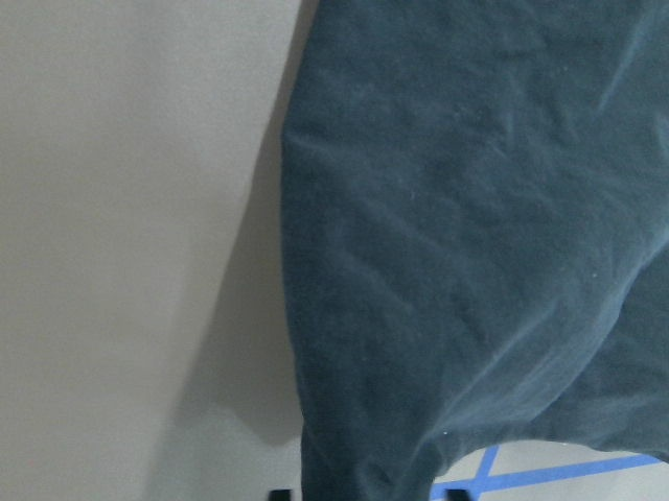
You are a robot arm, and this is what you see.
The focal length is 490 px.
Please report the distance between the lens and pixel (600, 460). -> ~315 mm
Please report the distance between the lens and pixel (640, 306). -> ~238 mm
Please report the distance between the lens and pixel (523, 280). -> ~160 mm
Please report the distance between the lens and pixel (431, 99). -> ~165 mm
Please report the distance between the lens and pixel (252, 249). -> ~157 mm
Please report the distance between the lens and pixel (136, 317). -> ~146 mm
